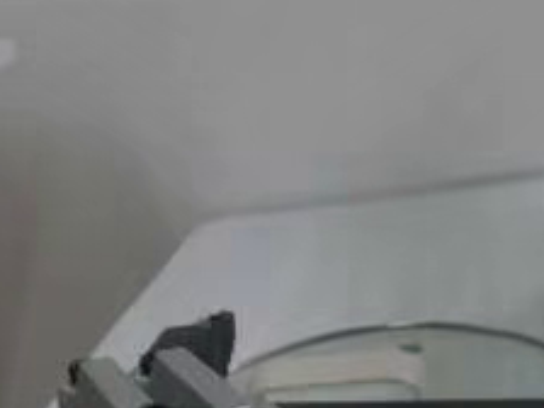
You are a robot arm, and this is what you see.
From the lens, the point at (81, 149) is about 79 centimetres away.
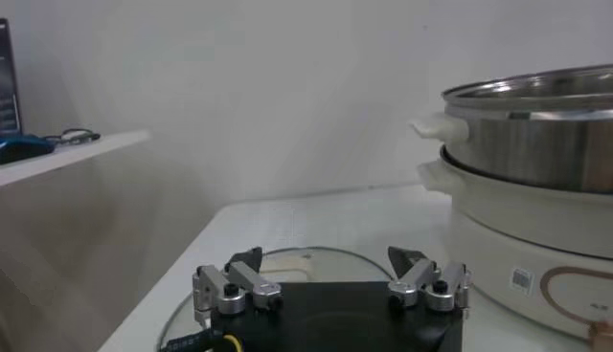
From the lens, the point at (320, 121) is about 68 centimetres away.
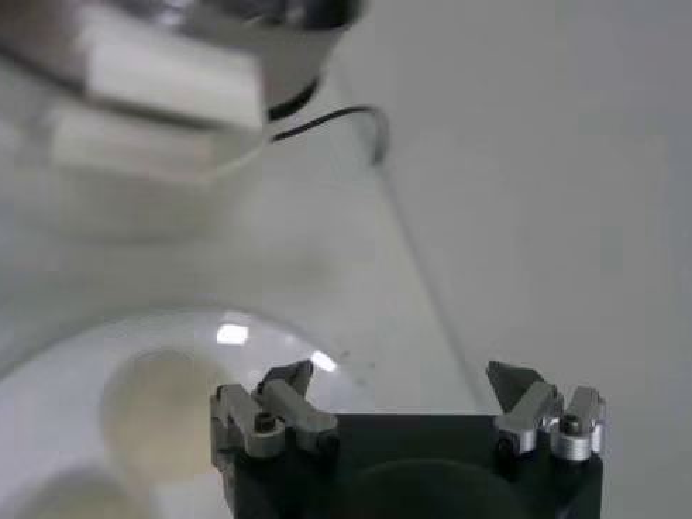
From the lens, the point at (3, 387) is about 28 centimetres away.
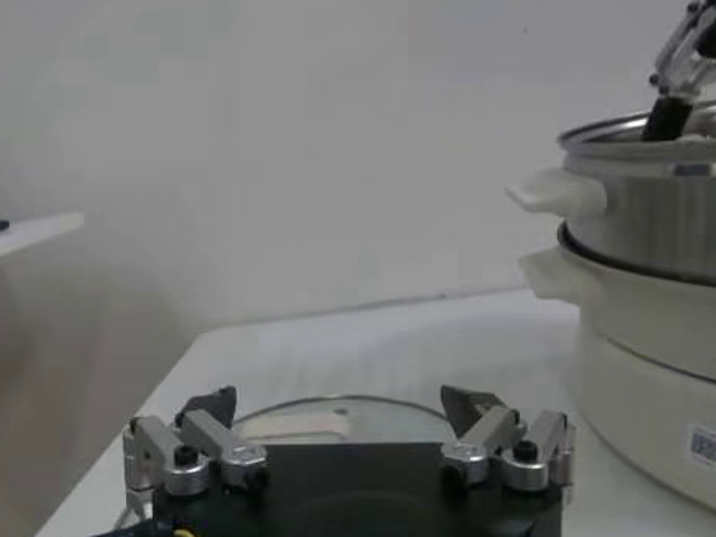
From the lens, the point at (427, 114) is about 66 centimetres away.
